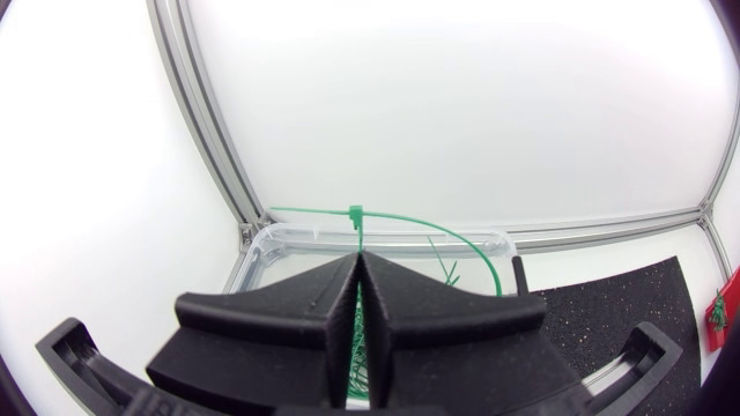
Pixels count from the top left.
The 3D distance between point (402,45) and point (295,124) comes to 18cm.
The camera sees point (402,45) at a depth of 26cm.
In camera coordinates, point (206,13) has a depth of 25cm.
